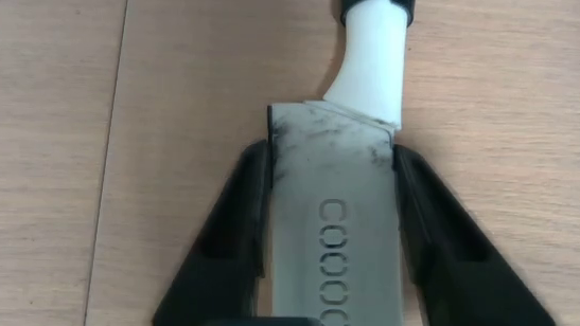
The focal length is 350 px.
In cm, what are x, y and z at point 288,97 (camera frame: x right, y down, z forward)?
(0.0, -2.9, 15.8)

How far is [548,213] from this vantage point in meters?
0.150

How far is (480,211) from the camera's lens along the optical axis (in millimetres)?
150

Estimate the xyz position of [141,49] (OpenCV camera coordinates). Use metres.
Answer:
(-0.069, -0.053, 0.164)

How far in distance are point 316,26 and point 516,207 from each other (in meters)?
0.123

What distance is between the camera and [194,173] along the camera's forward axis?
0.149m

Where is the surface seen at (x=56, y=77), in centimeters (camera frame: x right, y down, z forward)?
(-10.3, -3.8, 15.9)

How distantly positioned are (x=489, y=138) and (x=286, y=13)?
11.2 cm

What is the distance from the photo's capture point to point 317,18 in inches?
6.47

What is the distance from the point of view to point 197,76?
0.529 ft

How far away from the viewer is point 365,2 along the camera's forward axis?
0.141m

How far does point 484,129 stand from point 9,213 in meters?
0.204

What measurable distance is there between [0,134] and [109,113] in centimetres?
4.4

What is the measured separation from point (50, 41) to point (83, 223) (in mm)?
87

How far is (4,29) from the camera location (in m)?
0.164

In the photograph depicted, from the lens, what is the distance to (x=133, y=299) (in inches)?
5.30

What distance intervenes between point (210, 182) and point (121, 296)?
54mm

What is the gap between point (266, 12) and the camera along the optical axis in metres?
0.168
